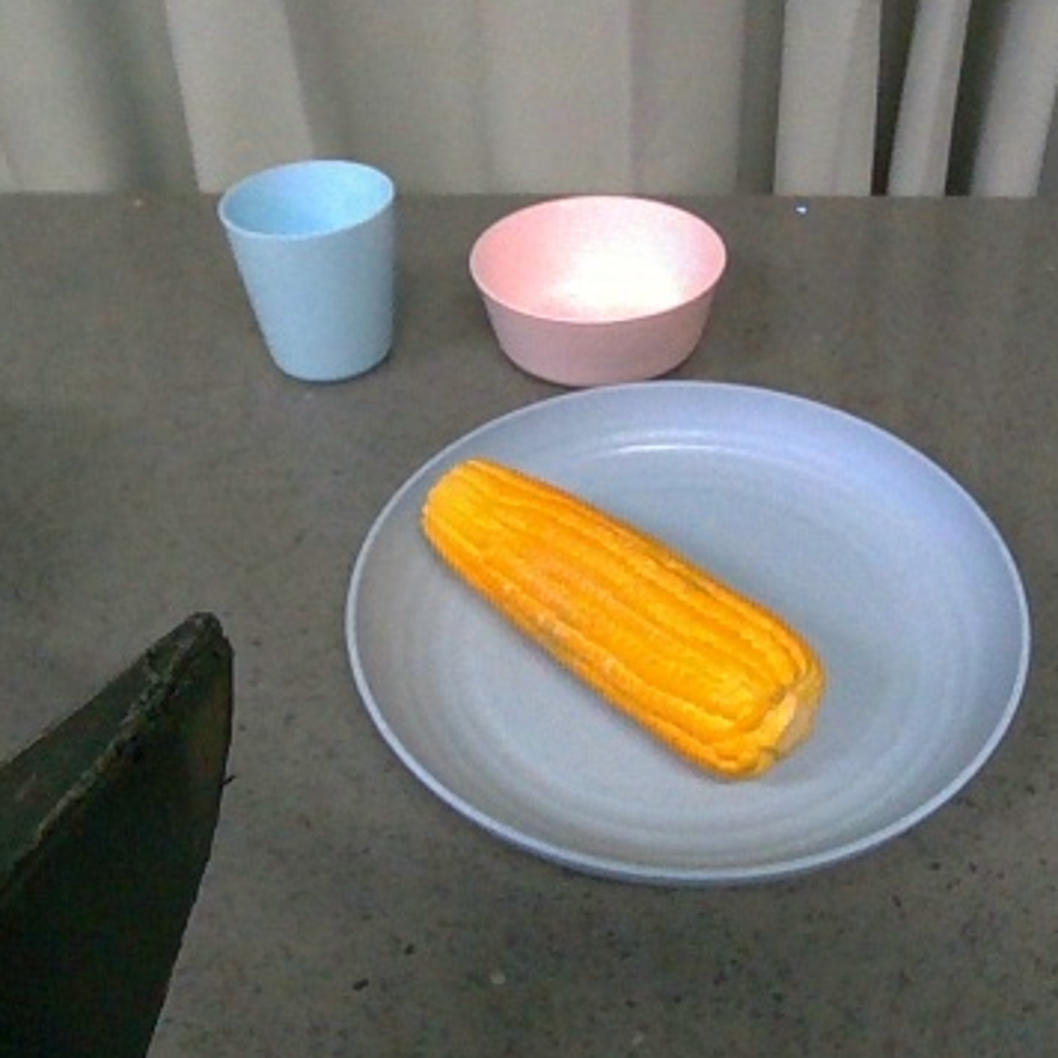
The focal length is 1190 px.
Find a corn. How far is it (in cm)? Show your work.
Pixel: (655, 631)
Edge pixels: (574, 673), (666, 548)
Apparent size = sqrt((666 - 574)^2 + (673 - 548)^2) = 155 px
True size: about 4.9 cm
Distance = focal length * true size / apparent size = 1190 * 4.9 / 155 = 37.6 cm
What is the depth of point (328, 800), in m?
0.363
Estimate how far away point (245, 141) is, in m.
0.726
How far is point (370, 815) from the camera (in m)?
0.359
